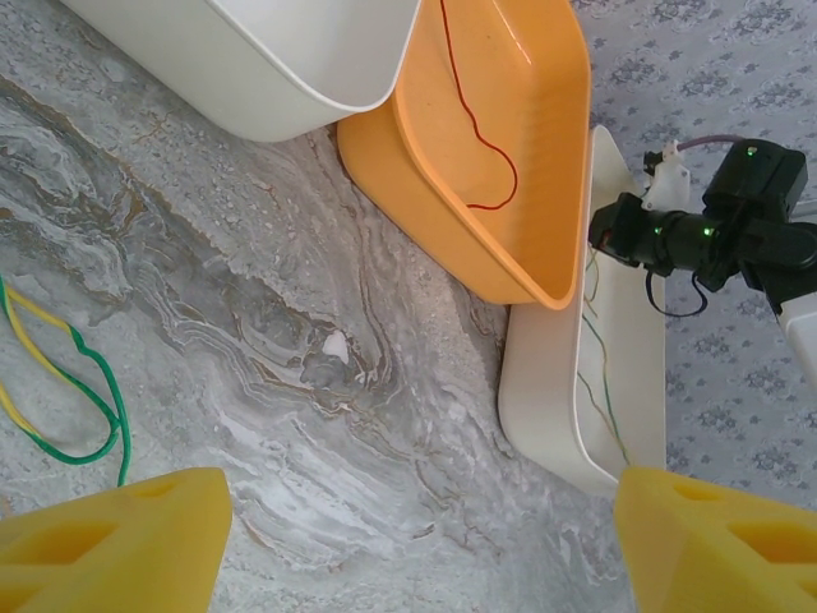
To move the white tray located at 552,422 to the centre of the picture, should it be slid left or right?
Left

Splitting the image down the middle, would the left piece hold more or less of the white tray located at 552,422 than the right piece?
Less

